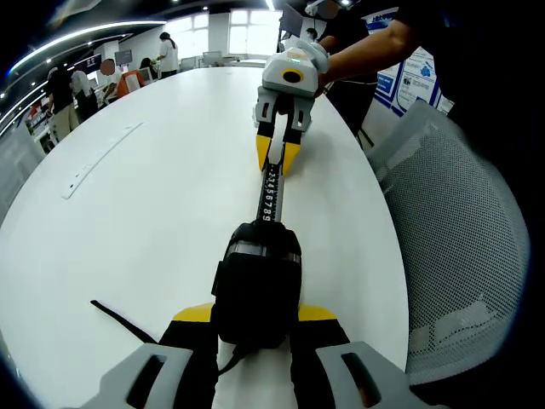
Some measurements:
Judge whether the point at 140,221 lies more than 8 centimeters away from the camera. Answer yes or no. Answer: yes
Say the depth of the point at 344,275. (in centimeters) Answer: 17.4 centimeters
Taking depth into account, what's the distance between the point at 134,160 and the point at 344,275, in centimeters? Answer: 38.8 centimeters
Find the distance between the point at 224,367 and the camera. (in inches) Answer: 4.4 inches
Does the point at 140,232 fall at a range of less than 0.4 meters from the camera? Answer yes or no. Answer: yes
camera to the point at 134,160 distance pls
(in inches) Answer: 10.5 inches
